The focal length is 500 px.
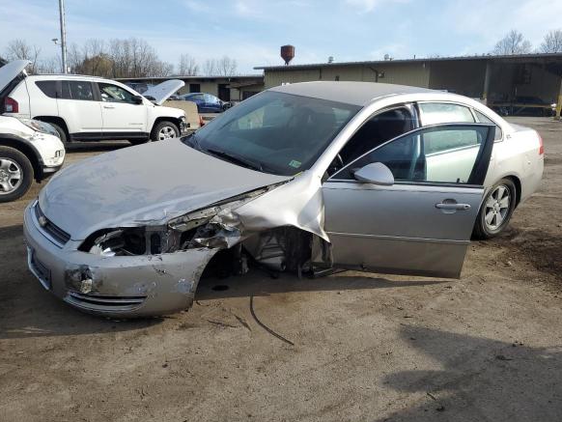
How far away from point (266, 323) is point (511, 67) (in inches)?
1952

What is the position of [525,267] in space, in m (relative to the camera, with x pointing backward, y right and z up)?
(-4.93, 2.41, -0.55)

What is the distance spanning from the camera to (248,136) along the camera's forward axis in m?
4.56

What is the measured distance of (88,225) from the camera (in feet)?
10.6

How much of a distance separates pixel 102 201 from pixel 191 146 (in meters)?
1.44

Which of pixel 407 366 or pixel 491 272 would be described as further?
pixel 491 272

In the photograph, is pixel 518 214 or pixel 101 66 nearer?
pixel 518 214

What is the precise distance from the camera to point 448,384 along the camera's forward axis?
2974 millimetres

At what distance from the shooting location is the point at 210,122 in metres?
5.18

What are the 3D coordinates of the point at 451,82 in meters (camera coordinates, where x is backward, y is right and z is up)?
(-42.77, 14.50, 10.92)

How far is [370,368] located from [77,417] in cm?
168

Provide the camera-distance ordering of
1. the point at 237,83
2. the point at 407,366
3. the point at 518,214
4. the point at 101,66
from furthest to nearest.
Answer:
the point at 101,66 > the point at 237,83 > the point at 518,214 > the point at 407,366

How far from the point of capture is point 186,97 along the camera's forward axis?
36421mm

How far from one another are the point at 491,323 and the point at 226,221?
213 cm

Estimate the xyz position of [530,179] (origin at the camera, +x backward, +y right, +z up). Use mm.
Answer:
(-5854, 2916, 372)

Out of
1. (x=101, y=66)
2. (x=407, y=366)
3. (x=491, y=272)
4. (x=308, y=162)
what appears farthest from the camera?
(x=101, y=66)

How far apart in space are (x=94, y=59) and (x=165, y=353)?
70.2 m

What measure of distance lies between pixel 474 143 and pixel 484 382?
2076 mm

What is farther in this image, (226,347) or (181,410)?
(226,347)

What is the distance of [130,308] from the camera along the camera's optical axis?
3.27 metres

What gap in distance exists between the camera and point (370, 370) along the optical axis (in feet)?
10.1

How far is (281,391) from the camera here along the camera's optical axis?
284cm

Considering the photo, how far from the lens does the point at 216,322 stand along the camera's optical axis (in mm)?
3558
